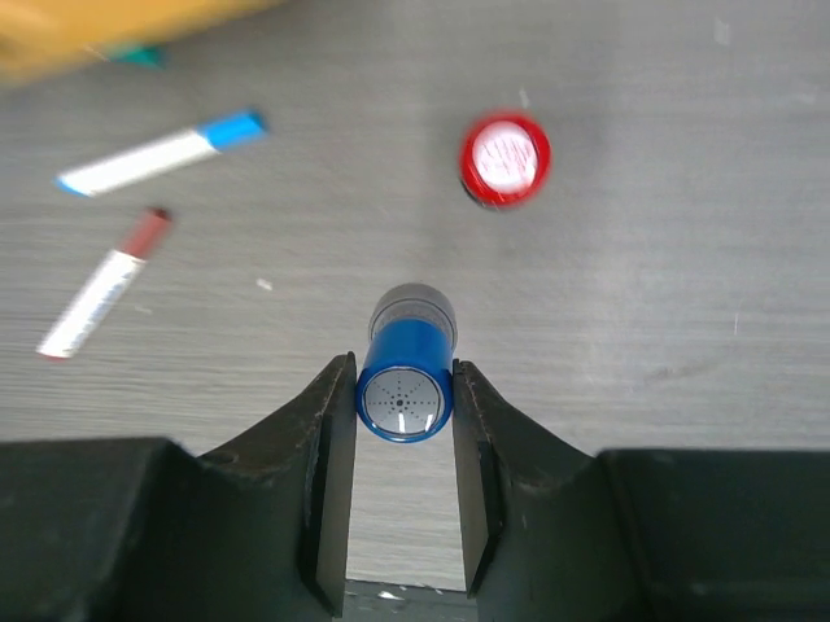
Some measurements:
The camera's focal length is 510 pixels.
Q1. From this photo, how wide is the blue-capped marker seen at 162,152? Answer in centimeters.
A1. I'd estimate 1.8 centimeters.

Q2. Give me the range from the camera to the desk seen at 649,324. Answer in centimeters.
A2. It's about 27.0 centimeters away.

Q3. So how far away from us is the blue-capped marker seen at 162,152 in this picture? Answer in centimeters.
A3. Close to 27.6 centimeters.

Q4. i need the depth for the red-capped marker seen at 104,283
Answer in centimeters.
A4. About 29.8 centimeters from the camera.

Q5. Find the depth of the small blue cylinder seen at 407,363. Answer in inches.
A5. Looks like 5.4 inches.

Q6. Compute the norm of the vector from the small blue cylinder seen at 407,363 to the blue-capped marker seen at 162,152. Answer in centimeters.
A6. Roughly 21.9 centimeters.

